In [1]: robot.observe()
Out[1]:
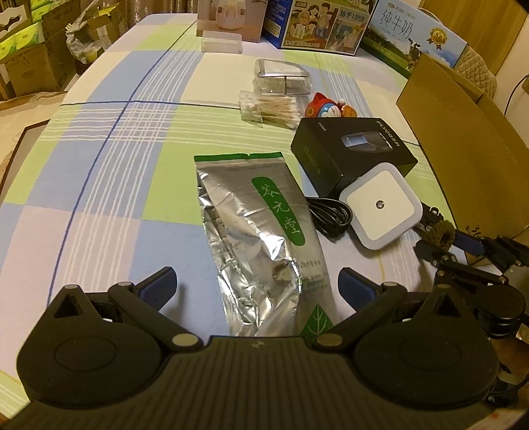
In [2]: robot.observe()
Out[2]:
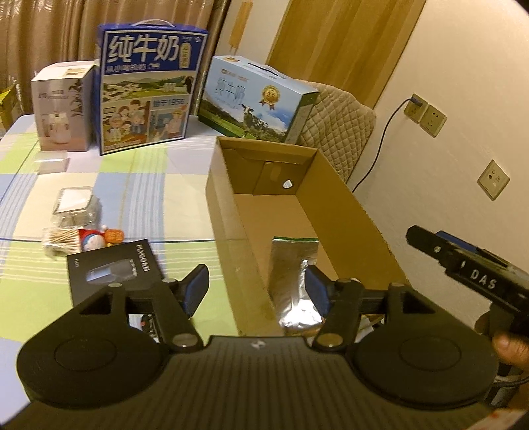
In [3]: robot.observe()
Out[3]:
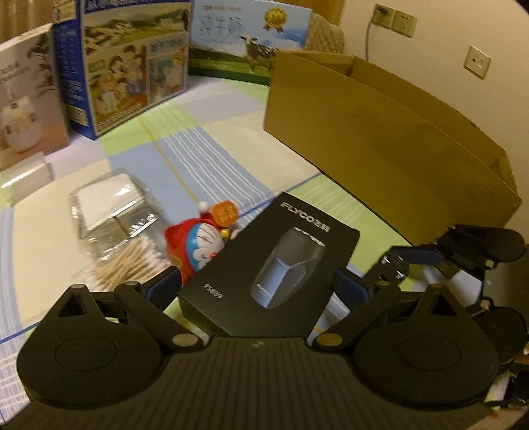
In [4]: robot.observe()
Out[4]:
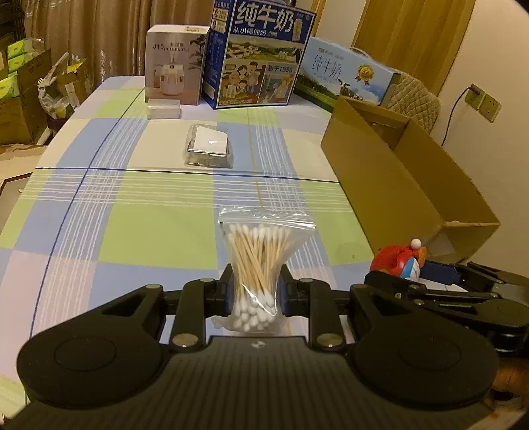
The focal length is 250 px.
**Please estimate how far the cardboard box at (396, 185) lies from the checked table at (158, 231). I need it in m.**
About 0.310 meters apart.

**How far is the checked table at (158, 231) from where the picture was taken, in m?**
Close to 0.289 meters.

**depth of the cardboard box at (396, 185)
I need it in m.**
Depth: 0.286 meters.

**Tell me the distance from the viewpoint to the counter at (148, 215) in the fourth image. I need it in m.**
Its depth is about 0.301 meters.

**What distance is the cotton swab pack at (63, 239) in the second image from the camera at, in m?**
Close to 0.284 meters.

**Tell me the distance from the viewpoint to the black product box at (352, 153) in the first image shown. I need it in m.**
Approximately 0.215 meters.

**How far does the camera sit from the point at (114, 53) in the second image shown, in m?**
About 0.318 meters.

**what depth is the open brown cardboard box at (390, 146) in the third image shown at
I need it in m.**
It's 0.216 meters away.

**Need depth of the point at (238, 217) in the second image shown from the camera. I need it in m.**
Its depth is about 0.278 meters.

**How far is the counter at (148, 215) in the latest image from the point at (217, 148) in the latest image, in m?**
My estimate is 0.152 meters.

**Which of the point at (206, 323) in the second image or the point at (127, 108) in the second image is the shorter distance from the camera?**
The nearer one is the point at (206, 323) in the second image.

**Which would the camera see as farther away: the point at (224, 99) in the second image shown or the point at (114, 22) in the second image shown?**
The point at (114, 22) in the second image shown, by depth.

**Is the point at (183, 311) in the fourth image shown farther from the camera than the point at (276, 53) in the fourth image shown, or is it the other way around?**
The point at (276, 53) in the fourth image shown is the more distant one.

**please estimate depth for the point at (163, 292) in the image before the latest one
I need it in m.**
It's roughly 0.115 meters from the lens.

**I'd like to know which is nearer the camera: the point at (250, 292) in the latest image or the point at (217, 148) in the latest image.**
The point at (250, 292) in the latest image, I think.

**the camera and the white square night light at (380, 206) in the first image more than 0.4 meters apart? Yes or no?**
No.

